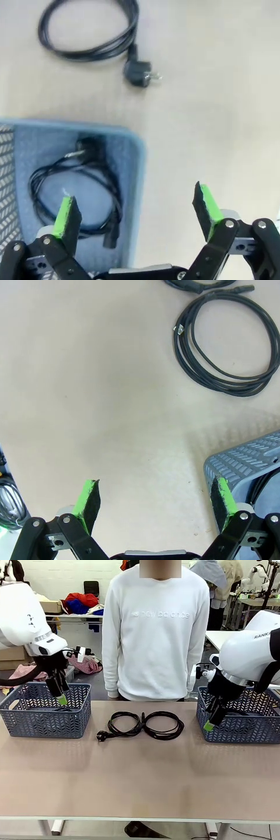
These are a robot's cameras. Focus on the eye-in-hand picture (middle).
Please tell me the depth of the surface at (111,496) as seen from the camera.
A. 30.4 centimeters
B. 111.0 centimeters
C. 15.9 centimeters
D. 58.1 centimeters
A
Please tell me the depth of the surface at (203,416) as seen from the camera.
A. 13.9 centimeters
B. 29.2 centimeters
B
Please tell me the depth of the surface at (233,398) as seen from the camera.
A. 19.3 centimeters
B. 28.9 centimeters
B
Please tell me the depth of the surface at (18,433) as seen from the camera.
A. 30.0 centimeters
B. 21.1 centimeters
A
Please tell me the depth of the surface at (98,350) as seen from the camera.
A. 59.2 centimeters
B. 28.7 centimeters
B
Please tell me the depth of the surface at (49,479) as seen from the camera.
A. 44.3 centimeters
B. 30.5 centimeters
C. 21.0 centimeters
B
